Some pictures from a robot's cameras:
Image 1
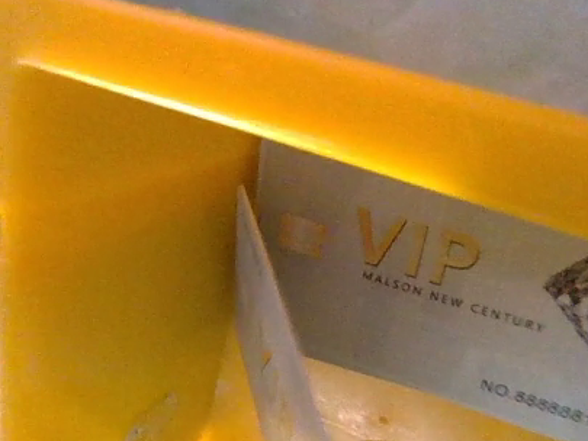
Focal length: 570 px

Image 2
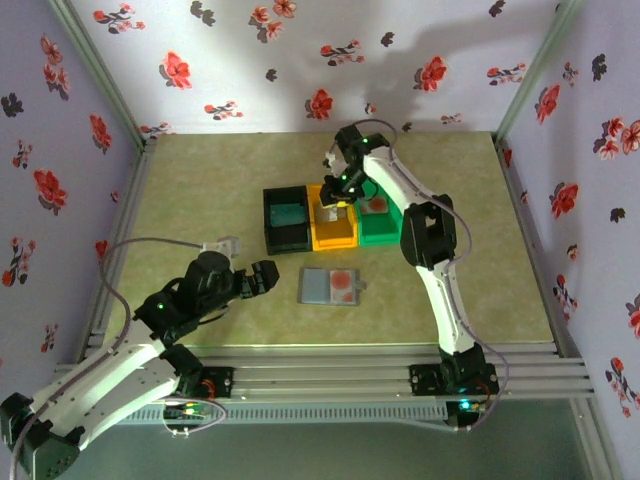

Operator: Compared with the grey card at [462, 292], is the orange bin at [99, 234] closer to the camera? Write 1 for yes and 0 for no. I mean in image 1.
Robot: 1
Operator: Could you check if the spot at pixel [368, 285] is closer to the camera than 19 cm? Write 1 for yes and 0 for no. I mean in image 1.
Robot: 1
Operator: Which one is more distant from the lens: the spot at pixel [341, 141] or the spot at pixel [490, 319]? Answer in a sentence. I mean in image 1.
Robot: That would be the spot at pixel [490, 319].
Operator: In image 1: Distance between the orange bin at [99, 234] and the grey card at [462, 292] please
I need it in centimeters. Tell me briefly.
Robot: Straight line: 7.4 cm.
